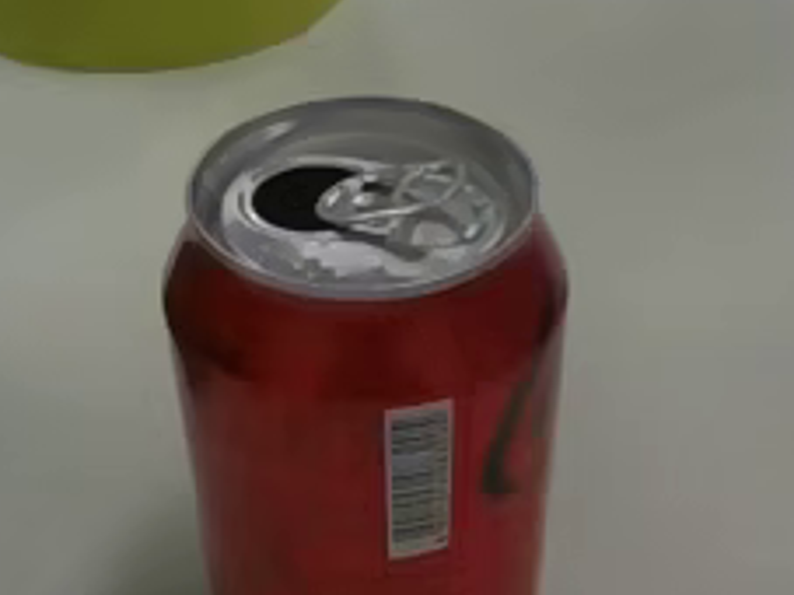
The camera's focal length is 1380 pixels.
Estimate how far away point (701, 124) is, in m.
0.470
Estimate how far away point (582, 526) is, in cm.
33.9
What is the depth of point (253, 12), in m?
0.490
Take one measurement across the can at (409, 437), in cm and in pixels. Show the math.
Actual size ≈ 6.1 cm
Edge pixels: (190, 437), (550, 437)
Apparent size = 550 - 190 = 360 px
